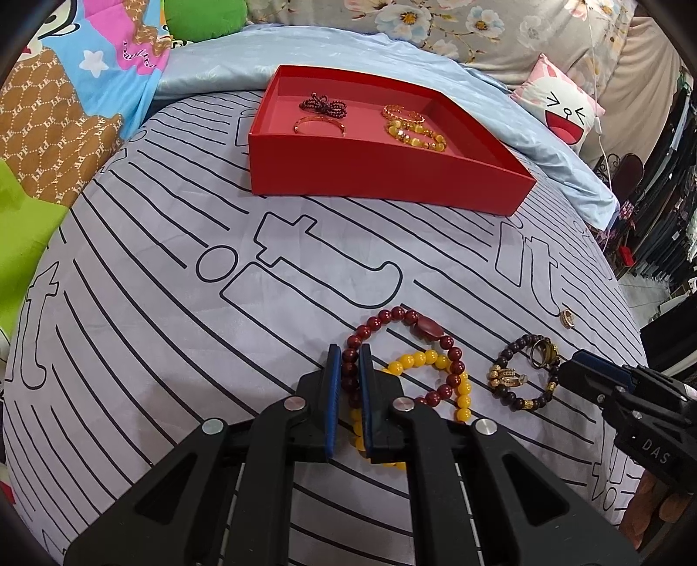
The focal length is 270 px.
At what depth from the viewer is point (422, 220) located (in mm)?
193

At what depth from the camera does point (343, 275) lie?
155 millimetres

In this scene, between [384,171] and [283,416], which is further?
[384,171]

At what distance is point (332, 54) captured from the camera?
0.393 meters

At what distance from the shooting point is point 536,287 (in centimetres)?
18.6

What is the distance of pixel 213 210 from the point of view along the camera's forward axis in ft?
0.534

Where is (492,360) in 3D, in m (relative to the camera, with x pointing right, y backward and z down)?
(0.088, -0.143, 0.047)

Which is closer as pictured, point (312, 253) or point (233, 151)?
point (312, 253)

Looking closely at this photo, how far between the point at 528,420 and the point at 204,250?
0.227m

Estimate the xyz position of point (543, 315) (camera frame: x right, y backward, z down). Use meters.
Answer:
(0.156, -0.172, 0.026)

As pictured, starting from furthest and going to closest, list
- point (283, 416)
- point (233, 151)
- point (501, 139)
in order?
point (501, 139) > point (233, 151) > point (283, 416)

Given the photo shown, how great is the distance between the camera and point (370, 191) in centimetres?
18.9

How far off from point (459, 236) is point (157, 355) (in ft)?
0.706

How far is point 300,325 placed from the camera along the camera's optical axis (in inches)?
5.24

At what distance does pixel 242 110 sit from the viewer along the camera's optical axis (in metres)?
0.259

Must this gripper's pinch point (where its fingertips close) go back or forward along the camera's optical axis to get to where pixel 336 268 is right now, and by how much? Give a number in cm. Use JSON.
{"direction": "forward", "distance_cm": 2.6}

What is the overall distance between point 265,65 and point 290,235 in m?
0.320

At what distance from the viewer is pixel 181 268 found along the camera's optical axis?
0.135 metres

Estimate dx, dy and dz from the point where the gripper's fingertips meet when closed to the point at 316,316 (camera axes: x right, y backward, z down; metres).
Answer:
(-0.016, -0.007, -0.018)

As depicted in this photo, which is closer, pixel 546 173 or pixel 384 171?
pixel 384 171

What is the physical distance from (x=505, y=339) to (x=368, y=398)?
0.120 metres

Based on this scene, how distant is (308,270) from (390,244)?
0.058m

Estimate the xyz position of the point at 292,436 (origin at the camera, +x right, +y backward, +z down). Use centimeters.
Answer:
(-1.6, -6.8, 4.5)

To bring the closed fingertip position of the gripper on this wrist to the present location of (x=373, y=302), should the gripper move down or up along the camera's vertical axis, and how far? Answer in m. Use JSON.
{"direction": "up", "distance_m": 0.024}

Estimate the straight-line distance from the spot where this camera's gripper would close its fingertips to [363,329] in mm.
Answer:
15

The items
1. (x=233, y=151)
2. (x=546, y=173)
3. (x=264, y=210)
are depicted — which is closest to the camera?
(x=264, y=210)

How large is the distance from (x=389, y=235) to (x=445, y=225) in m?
0.054
